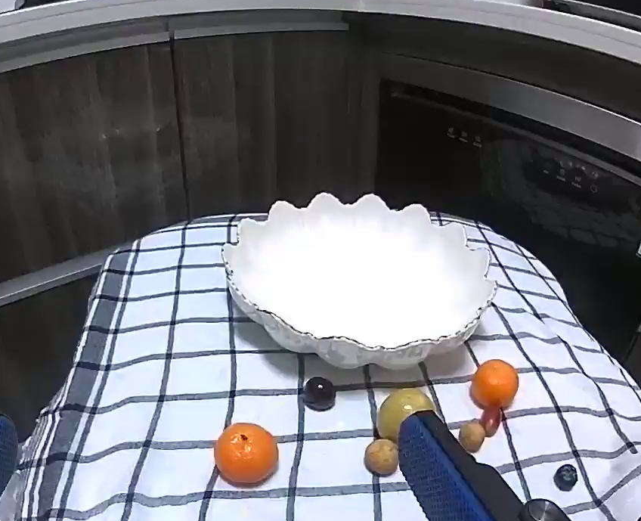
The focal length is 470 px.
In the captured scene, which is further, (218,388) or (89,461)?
(218,388)

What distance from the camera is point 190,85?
650mm

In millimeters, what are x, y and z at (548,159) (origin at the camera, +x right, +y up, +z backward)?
(355, 151, -638)

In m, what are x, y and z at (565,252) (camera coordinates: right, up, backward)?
(0.395, 0.016, -0.666)

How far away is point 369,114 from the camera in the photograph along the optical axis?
2.920 ft

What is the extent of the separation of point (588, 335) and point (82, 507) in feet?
1.747

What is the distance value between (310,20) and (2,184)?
57.1cm

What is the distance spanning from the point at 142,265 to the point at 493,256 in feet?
1.535

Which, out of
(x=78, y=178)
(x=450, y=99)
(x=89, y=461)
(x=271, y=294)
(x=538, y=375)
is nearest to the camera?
(x=89, y=461)

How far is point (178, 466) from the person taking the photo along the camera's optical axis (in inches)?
12.21

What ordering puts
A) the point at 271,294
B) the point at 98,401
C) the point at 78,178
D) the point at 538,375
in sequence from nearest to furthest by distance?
the point at 98,401 → the point at 538,375 → the point at 271,294 → the point at 78,178

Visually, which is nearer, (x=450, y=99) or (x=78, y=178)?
(x=78, y=178)

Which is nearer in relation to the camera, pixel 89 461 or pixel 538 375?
pixel 89 461

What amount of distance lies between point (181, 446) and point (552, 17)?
0.674 meters

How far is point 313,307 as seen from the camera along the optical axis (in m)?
0.497

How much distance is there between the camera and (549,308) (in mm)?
514

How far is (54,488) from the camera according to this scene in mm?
265

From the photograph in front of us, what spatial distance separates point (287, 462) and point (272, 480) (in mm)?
21

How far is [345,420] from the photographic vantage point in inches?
14.71

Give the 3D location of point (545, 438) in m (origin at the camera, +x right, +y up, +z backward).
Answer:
(0.206, -0.148, -0.354)

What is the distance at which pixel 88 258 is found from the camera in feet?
2.150

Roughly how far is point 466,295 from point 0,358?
26.96 inches

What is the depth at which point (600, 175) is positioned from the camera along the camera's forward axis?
57.7cm
